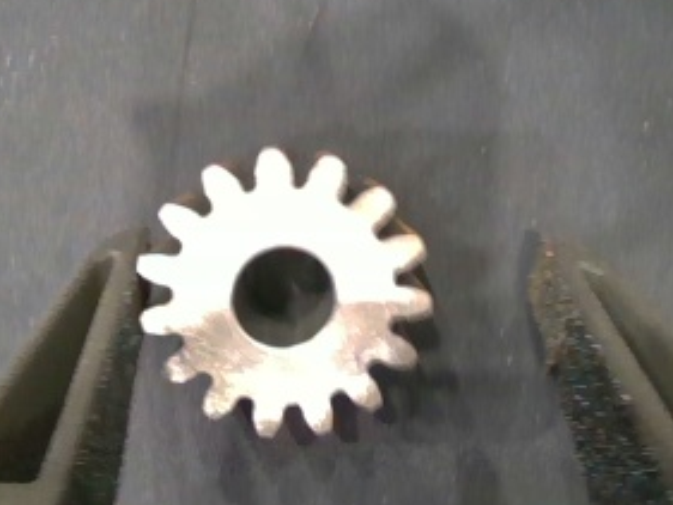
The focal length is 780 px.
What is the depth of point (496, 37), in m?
0.130
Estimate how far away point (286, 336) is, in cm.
13.3
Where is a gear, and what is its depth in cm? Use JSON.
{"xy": [286, 305], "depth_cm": 13.5}
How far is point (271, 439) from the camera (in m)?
0.144
